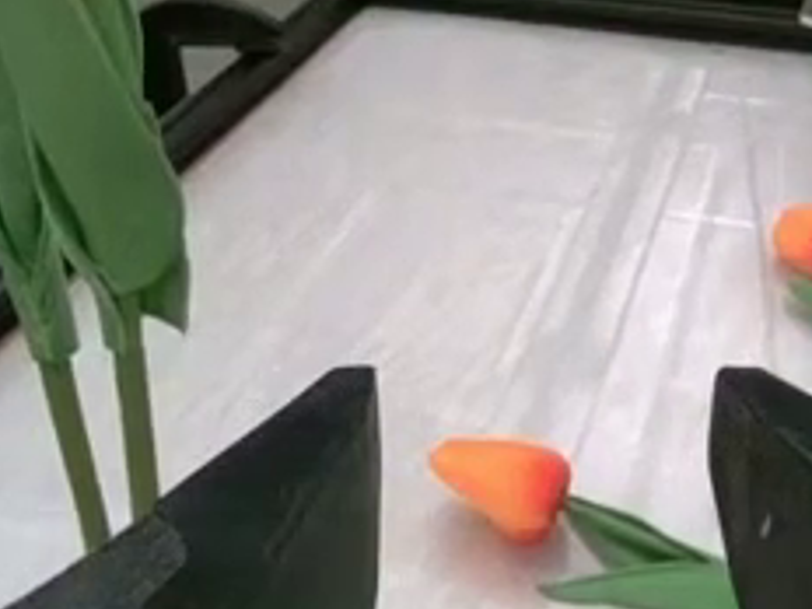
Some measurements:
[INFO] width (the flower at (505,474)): 4 centimetres
